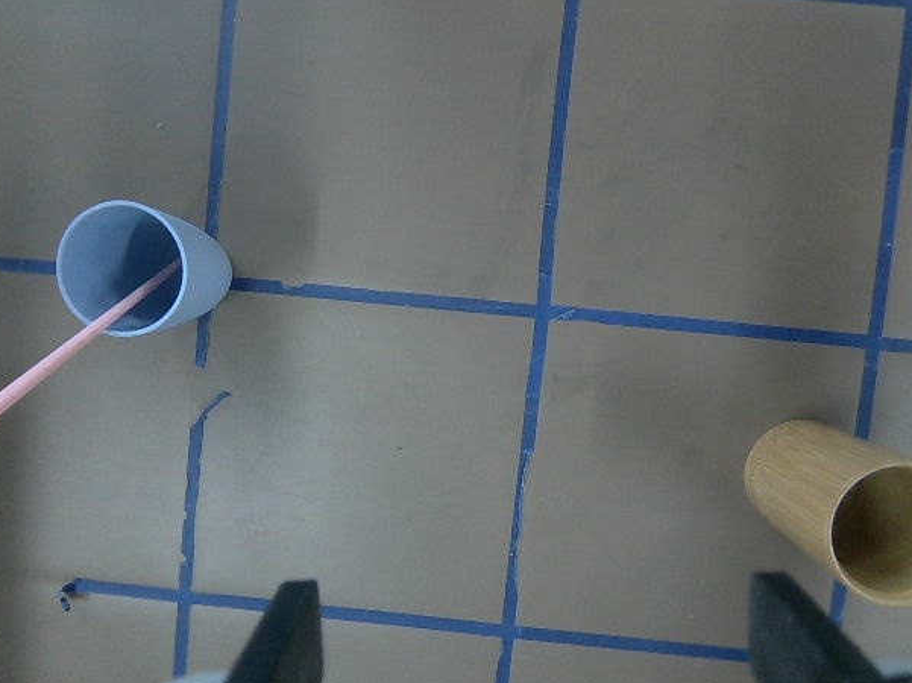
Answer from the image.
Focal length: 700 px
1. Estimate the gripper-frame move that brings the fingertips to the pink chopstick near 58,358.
Shift 24.1 centimeters to the left, 2.6 centimeters up and 22.5 centimeters forward.
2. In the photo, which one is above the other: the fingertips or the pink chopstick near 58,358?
In the photo, the pink chopstick near 58,358 is above the fingertips.
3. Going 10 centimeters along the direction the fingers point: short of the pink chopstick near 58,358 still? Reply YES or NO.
YES
